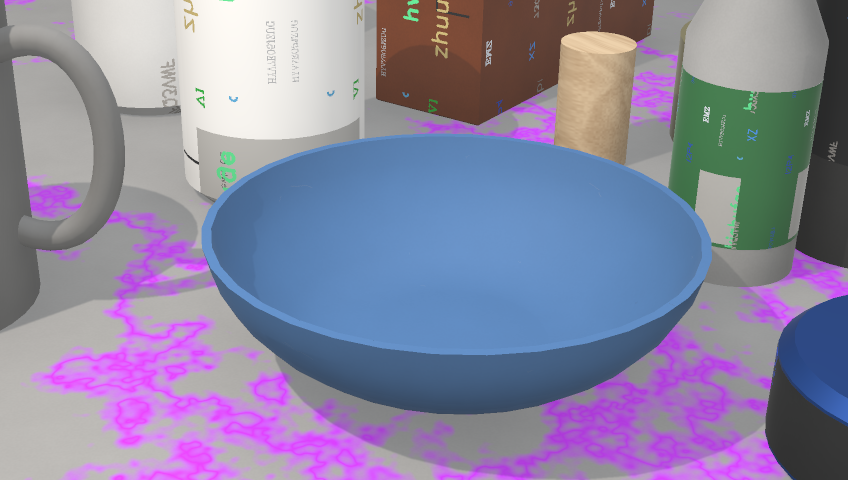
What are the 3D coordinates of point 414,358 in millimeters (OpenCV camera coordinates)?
(-2, 31, 328)

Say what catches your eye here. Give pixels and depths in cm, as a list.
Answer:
- cylinder (595, 93): 53.7 cm

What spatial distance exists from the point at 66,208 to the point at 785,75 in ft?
0.92

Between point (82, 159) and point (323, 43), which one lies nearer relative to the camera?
point (323, 43)

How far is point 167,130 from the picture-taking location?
0.59 m

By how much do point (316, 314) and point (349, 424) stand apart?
0.186 feet

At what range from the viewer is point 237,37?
470mm

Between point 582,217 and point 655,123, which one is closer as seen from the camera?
point 582,217

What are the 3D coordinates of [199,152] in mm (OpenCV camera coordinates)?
(-89, -35, 501)

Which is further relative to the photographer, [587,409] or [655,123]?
[655,123]

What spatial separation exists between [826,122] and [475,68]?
0.597 feet

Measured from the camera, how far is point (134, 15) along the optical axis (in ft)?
1.89

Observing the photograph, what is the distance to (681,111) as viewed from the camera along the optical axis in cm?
45.0

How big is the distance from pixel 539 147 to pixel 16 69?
0.33 m

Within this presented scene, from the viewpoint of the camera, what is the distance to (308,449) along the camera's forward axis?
36.3cm

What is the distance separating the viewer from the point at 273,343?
0.35 meters

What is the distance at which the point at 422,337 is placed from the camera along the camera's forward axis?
0.41 metres

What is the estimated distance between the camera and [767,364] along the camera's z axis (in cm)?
41.0
